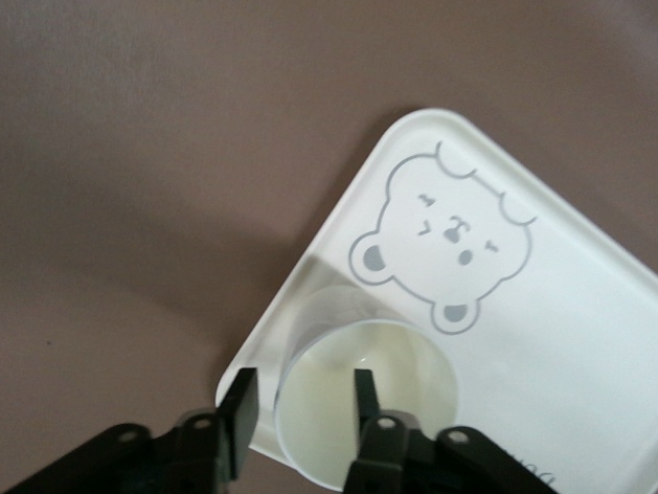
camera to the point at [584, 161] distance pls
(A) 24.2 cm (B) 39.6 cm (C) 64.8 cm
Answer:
A
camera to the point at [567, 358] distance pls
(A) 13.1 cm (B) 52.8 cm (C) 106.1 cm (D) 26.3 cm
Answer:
D
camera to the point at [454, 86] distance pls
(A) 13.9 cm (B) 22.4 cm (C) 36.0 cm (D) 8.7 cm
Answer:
B
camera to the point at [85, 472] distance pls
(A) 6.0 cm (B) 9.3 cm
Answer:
B
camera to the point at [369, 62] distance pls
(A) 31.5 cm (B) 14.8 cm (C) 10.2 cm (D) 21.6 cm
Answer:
D
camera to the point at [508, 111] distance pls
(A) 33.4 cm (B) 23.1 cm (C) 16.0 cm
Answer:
B
